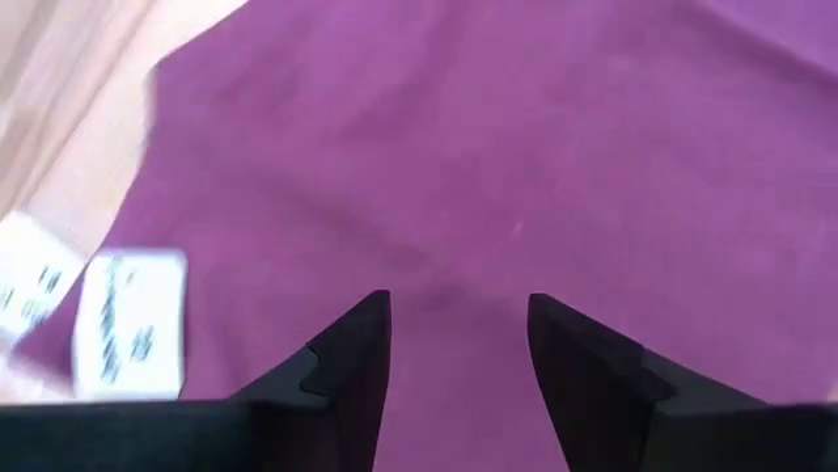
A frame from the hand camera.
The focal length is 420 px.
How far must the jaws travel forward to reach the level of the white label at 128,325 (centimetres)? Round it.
Roughly 3 centimetres.
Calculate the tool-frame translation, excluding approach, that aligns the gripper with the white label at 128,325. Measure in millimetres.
Shift 112 millimetres left and 24 millimetres down.
